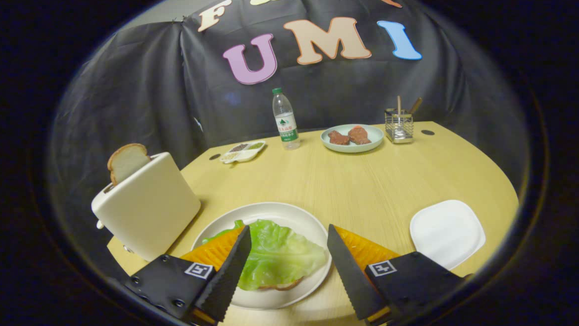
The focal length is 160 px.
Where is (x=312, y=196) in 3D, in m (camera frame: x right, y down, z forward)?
(0.044, 0.076, 0.313)

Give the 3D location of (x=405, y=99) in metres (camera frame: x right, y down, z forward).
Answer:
(0.576, -0.372, 0.606)

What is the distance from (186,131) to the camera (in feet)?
2.698

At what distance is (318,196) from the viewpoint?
30.9 cm

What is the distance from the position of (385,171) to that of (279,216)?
0.843ft

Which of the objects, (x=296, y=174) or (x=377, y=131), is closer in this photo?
(x=296, y=174)

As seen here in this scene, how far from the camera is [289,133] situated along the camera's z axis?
54.4 cm

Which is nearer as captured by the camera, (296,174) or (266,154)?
(296,174)

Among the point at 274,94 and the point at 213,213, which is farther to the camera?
the point at 274,94

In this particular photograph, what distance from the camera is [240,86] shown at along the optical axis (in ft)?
2.630

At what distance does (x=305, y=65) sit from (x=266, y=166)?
1.993ft

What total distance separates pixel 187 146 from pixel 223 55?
666 millimetres

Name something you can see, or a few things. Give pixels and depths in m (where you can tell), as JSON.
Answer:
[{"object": "white square tray", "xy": [446, 232]}, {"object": "wooden table", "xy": [358, 185], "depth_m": 0.308}, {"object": "green lettuce leaf", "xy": [274, 255], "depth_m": 0.172}, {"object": "water bottle", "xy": [285, 119]}, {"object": "small divided dish", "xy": [242, 152], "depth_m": 0.616}, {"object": "round white plate", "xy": [288, 215], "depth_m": 0.245}]

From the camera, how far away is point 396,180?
0.287 meters

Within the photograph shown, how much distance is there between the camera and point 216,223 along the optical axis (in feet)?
0.817

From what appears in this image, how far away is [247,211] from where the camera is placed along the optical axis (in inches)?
10.55

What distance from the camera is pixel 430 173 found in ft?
0.876

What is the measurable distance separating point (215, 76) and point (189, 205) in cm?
89.1
